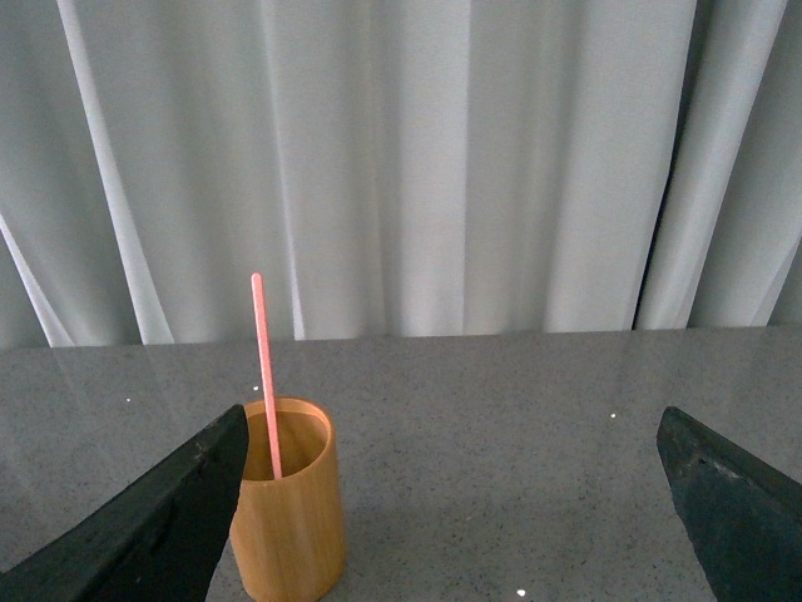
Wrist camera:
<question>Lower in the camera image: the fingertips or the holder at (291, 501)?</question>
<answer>the holder at (291, 501)</answer>
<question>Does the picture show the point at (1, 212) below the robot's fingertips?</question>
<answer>no</answer>
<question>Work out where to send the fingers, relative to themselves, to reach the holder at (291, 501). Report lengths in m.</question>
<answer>left: 0.075 meters, then down: 0.183 meters, then forward: 0.126 meters</answer>
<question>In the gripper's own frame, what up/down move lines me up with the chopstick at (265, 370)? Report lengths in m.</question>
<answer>down: 0.143 meters</answer>
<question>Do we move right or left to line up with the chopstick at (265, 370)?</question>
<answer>left</answer>
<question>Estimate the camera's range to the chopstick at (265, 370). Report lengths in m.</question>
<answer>0.348 meters</answer>
